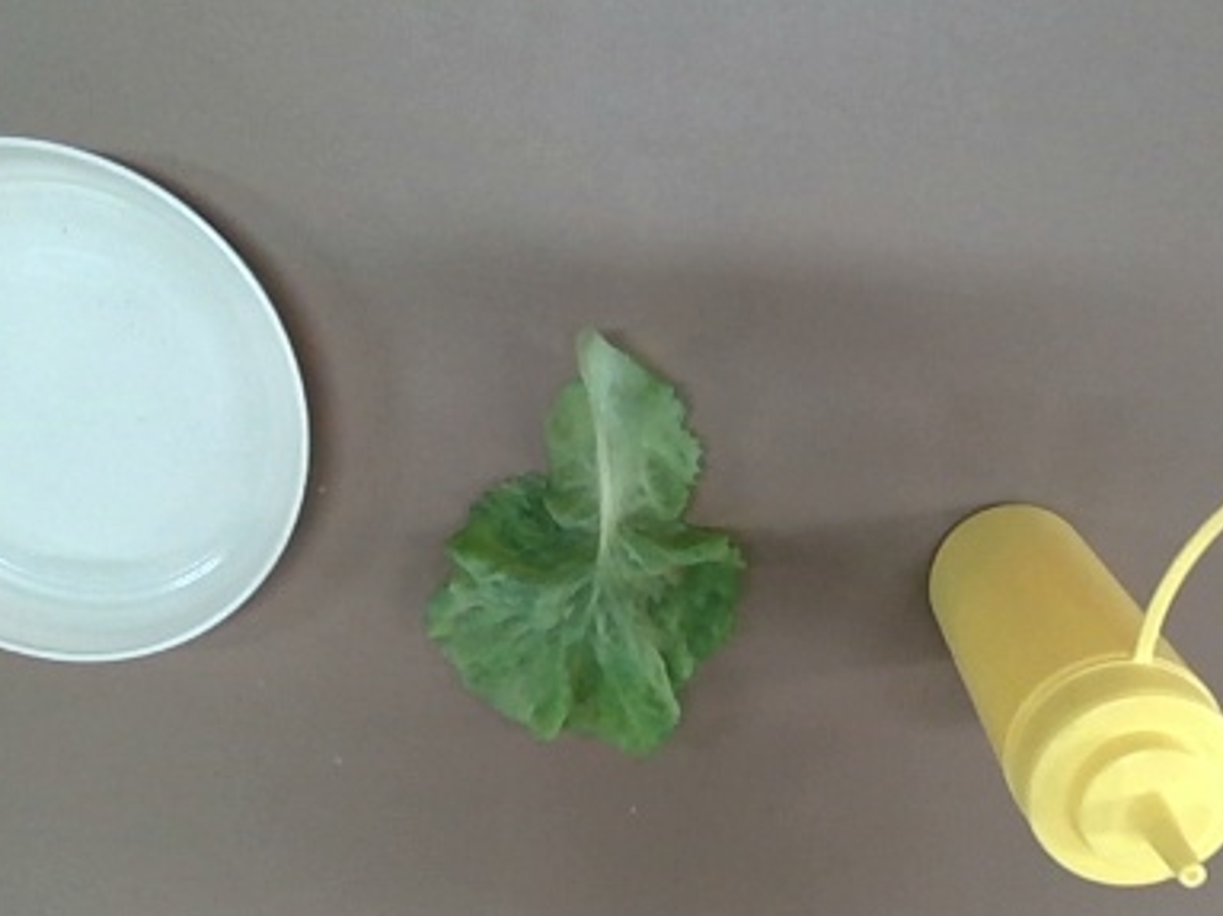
how far away is the leaf from the camera in this shot -> 47.4 centimetres
Width across the leaf, please. -> 11.1 centimetres
